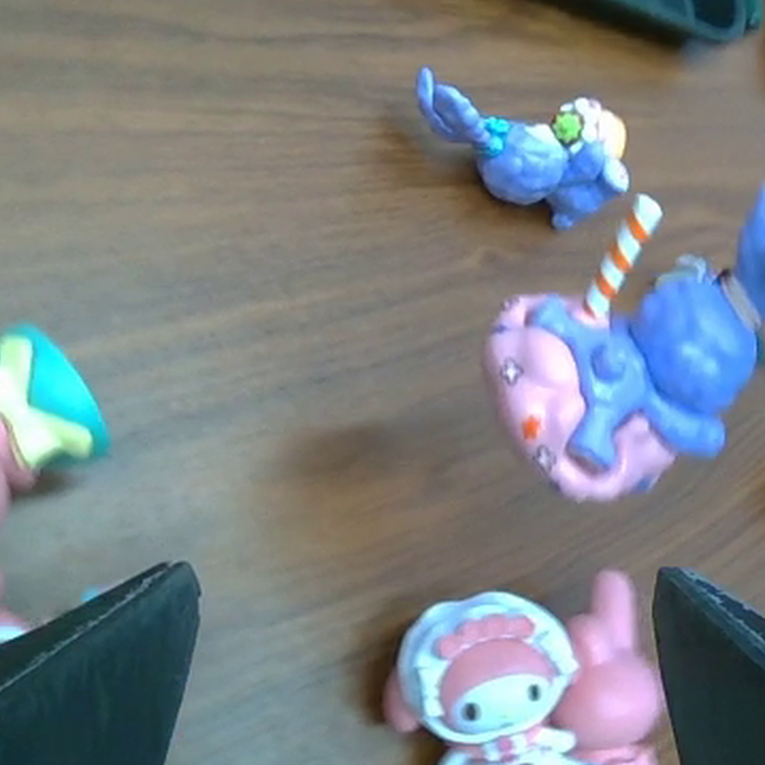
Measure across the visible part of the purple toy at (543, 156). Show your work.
Actual span ≈ 7.4 cm
Endpoints: (443, 137), (627, 173)
Span in the image = sqrt((627 - 443)^2 + (173 - 137)^2) = 187 px
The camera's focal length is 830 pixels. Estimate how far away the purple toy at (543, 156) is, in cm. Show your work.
Depth = focal length * actual span / span in the image = 830 * 7.4 / 187 = 32.8 cm
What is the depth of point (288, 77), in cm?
28.6
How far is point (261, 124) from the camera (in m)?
0.28
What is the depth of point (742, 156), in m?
0.46
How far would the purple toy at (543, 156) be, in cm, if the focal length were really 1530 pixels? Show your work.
Depth = focal length * actual span / span in the image = 1530 * 7.4 / 187 = 60.5 cm
